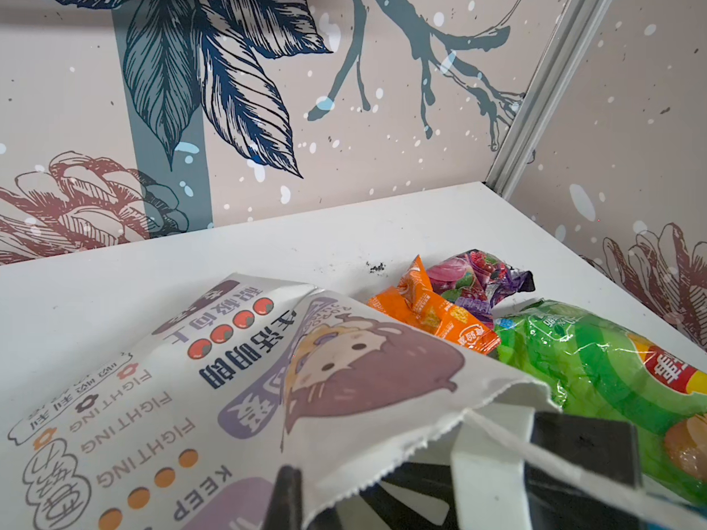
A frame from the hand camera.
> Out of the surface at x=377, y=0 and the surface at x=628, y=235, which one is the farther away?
Between the surface at x=628, y=235 and the surface at x=377, y=0, the one that lies farther from the camera is the surface at x=628, y=235.
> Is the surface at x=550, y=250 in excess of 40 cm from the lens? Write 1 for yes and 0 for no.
1
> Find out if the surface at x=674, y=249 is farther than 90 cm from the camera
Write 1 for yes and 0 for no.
0
